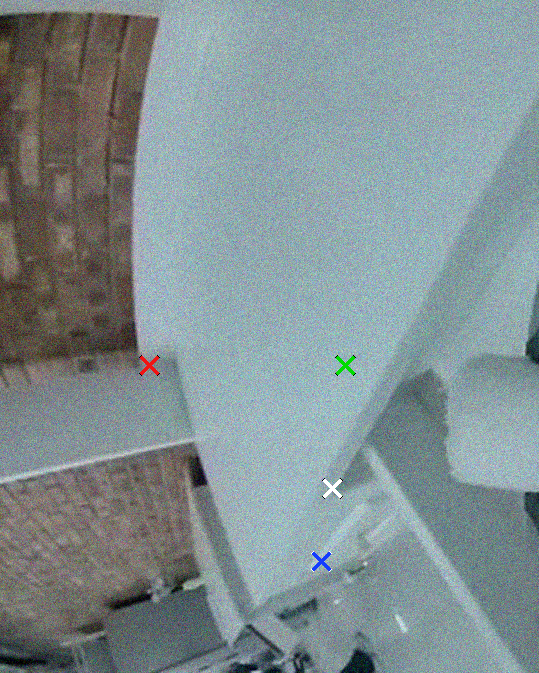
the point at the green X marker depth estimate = 17.5 centimeters
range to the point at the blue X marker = 42.5 centimeters
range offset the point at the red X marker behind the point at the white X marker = 61.0 centimeters
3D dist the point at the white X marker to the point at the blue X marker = 30.2 centimeters
